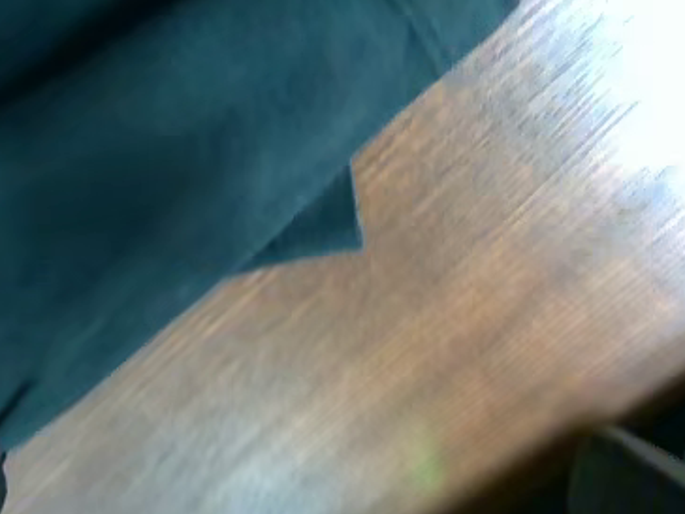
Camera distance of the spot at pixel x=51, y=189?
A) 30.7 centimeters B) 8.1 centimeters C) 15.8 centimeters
C
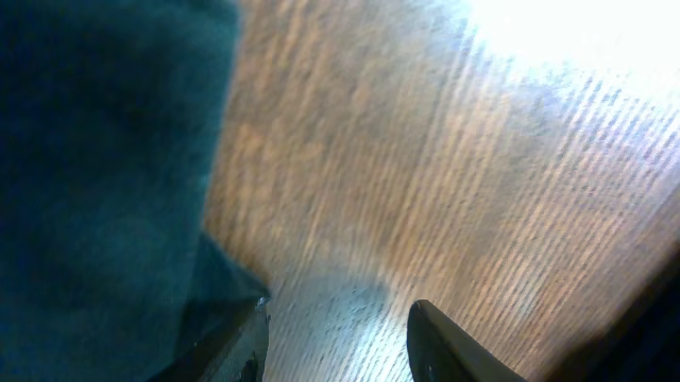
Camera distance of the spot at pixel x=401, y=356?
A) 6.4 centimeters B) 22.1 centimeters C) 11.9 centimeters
C
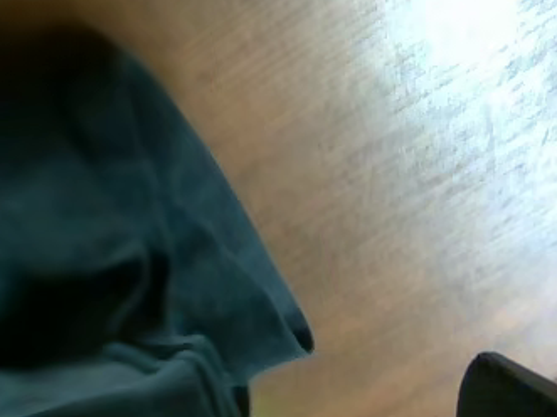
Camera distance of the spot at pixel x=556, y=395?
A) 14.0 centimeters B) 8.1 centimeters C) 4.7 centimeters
B
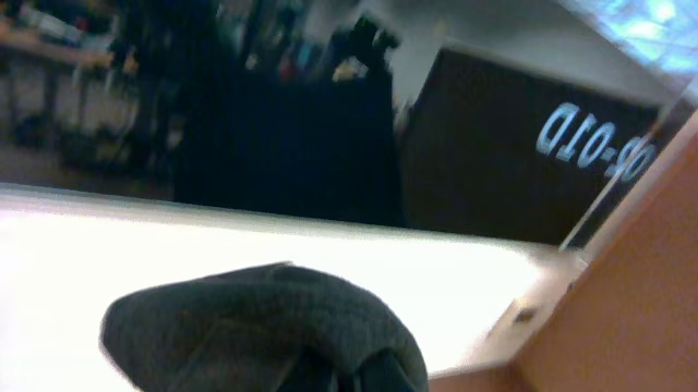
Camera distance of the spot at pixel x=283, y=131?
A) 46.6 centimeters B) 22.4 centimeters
A
